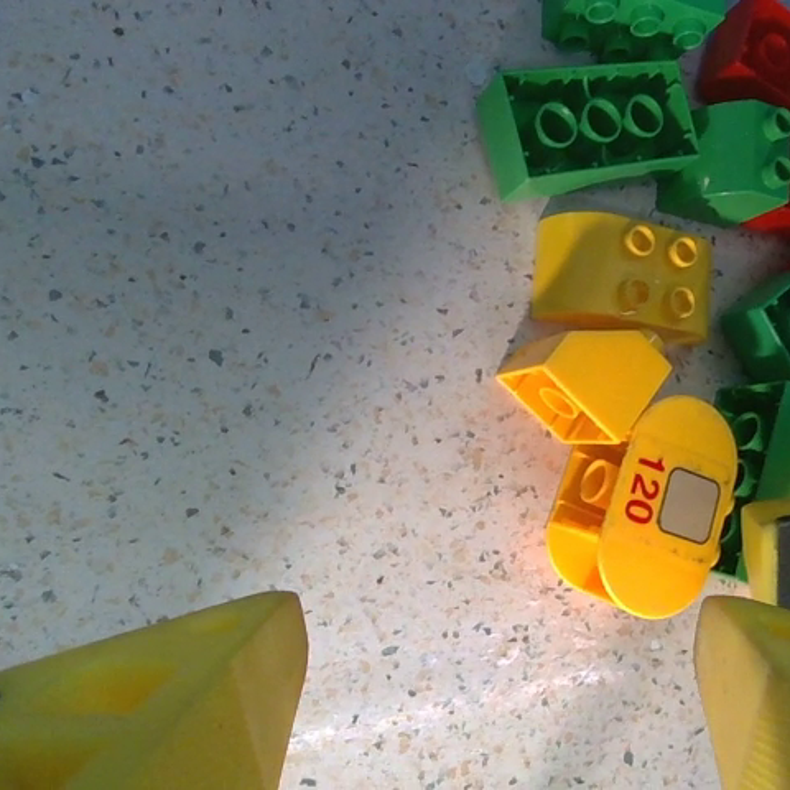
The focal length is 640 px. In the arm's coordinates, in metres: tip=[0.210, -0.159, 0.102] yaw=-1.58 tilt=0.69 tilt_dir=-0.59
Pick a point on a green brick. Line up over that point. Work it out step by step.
Green brick: pixel (565, 130)
Where the gripper would land: (363, 544)
Offset right in the picture ≈ 0.051 m
Offset up in the picture ≈ 0.118 m
Picture right, in the arm's axes = (cos(yaw), sin(yaw)) = (cos(-1.58), sin(-1.58)) = (-0.009, -1.000)
Picture up, in the arm's axes = (-sin(yaw), cos(yaw)) = (1.000, -0.009)
Move = offset right · picture right + offset up · picture up = 0.051 · (-0.009, -1.000) + 0.118 · (1.000, -0.009) = (0.118, -0.052) m
Goal = tip + move = (0.210, -0.159) + (0.118, -0.052) = (0.328, -0.211) m
Distance to move = √(0.118² + (-0.052)²) = 0.129 m
Lined up to begin with (within 0.02 m)? 0.129 ≥ 0.02, so no
